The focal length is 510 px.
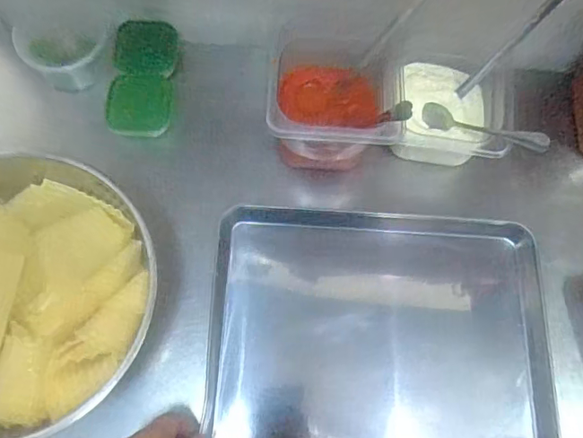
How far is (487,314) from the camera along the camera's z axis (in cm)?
67.3

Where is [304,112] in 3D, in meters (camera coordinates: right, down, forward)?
(0.017, -0.140, 0.672)

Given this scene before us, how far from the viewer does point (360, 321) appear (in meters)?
0.787

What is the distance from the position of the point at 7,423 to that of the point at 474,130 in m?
0.643

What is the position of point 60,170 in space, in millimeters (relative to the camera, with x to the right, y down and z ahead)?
(-277, -58, 613)

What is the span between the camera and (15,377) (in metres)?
0.543

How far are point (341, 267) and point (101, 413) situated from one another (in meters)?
0.385

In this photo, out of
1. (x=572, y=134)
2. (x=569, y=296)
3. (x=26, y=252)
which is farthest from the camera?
(x=572, y=134)

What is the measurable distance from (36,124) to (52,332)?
0.401 metres

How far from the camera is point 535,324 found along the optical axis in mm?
622

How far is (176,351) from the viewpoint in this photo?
632 millimetres

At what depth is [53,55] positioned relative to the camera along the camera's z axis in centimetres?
70.8

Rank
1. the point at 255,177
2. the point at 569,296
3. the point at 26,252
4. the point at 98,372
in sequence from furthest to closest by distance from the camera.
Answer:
the point at 255,177 → the point at 569,296 → the point at 26,252 → the point at 98,372

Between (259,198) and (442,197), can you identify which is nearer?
(442,197)

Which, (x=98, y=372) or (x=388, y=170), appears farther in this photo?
(x=388, y=170)

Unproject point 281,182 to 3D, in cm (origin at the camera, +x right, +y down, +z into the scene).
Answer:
(-1.8, -6.4, 90.4)

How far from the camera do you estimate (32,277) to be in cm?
58.9

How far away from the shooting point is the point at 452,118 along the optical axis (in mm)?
673

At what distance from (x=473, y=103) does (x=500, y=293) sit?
10.03 inches

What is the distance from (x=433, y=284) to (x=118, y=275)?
426 mm

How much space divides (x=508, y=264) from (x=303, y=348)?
0.336 m

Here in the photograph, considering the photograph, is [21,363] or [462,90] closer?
[21,363]

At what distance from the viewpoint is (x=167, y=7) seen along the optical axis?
768 mm
